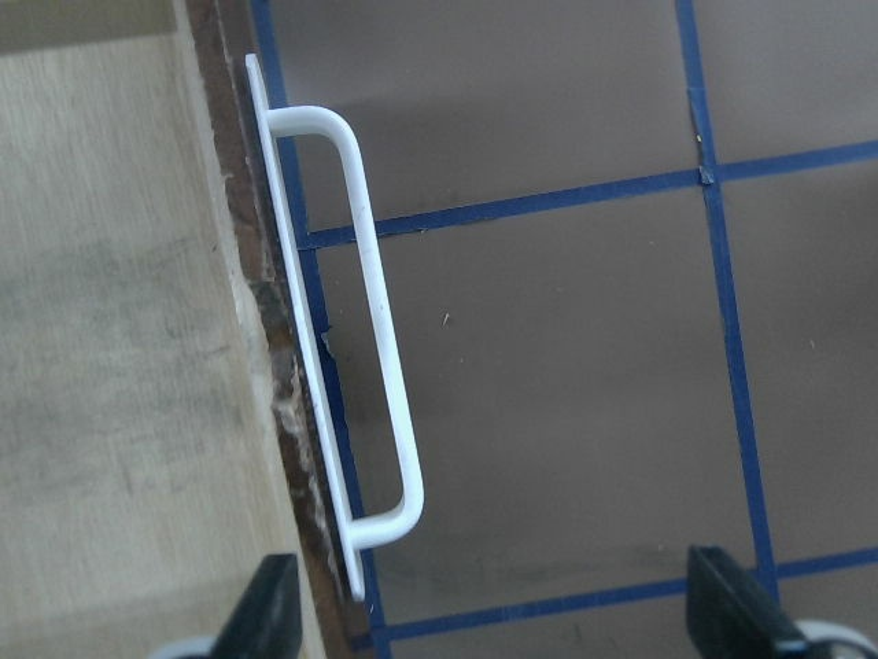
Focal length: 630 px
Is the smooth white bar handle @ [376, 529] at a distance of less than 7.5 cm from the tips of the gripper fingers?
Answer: no
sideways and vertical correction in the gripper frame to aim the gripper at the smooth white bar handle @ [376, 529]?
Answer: 3.8 cm to the left, 2.7 cm down
